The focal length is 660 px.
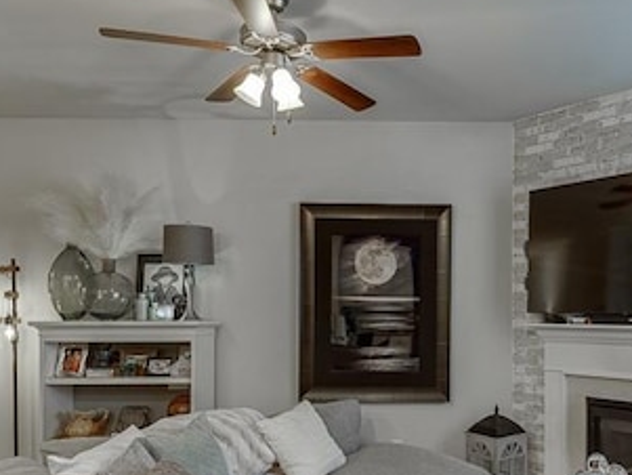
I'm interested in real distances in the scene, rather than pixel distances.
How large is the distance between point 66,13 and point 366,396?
2.84 meters

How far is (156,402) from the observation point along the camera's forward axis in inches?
197

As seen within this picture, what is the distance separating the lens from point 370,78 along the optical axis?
4.06m

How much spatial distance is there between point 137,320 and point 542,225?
9.22 feet

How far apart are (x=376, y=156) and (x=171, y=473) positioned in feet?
10.2

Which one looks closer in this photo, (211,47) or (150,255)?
(211,47)

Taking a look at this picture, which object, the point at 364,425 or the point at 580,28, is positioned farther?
the point at 364,425

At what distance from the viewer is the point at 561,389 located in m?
4.07

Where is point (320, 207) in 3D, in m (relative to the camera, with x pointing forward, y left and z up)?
(4.85, -0.05, 0.20)

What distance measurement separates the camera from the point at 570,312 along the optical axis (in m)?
3.99

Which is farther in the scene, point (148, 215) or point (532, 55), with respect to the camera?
point (148, 215)

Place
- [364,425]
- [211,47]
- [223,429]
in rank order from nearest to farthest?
[211,47] < [223,429] < [364,425]

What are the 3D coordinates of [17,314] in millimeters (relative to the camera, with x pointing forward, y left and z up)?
(5168, 2057, -573)

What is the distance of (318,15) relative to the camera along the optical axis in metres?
3.29

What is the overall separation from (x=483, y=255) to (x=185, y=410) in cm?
236

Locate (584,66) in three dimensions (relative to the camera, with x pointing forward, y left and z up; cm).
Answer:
(364, -151, 96)

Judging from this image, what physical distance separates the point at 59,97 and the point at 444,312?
9.38 feet

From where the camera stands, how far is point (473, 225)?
4.72 meters

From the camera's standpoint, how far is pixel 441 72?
3.88m

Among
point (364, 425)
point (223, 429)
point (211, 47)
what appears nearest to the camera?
point (211, 47)

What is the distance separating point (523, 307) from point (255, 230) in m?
2.02

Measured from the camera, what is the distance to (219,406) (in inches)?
192

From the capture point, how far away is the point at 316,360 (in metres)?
4.74
